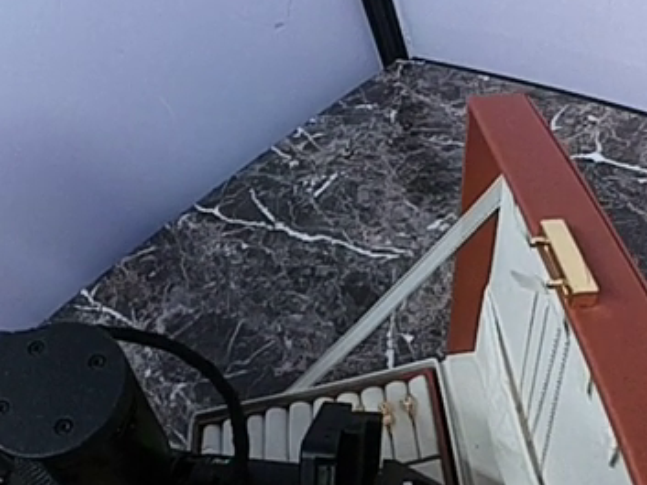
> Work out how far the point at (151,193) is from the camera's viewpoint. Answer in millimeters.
736 millimetres
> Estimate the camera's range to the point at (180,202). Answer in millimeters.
765 millimetres
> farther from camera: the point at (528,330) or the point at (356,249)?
the point at (356,249)
